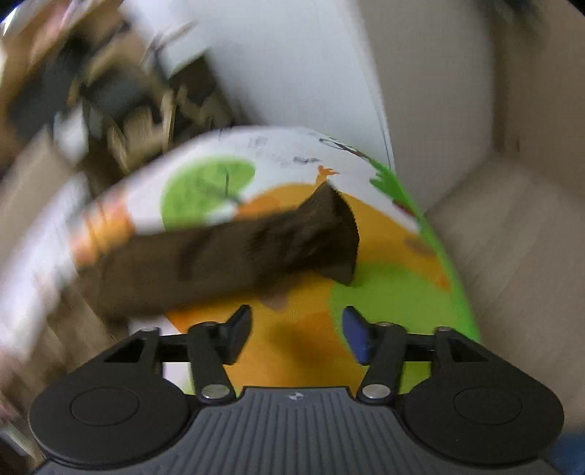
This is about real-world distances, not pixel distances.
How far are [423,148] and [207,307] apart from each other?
57.0 cm

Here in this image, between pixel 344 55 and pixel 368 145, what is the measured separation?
0.759 ft

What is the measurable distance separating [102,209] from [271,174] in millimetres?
367

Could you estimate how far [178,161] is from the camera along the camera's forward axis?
1.327ft

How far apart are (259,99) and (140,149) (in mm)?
569

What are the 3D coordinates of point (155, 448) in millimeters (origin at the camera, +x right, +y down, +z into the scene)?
(-26, 37, 35)

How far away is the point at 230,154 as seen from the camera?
36.6cm

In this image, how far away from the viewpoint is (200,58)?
43.98 inches

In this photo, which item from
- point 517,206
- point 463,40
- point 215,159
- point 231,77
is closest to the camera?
point 215,159

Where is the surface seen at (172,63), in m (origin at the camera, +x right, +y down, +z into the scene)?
(-0.616, -0.920, 1.029)

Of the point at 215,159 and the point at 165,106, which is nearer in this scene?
the point at 215,159

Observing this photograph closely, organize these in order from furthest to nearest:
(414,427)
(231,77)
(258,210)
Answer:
(231,77)
(258,210)
(414,427)

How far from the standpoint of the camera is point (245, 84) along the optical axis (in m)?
1.019

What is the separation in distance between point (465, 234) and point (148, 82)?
3.798 feet

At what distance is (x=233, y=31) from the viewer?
2.313 ft

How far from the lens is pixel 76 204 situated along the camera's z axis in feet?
2.822

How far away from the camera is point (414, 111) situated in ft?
1.566

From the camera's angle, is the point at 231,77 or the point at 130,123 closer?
the point at 130,123

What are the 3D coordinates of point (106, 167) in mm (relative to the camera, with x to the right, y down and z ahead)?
(-1085, -464, 1239)

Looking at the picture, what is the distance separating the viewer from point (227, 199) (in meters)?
0.283

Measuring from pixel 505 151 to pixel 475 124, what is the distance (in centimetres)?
20.1

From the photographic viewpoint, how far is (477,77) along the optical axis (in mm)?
493

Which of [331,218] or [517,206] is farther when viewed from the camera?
[517,206]
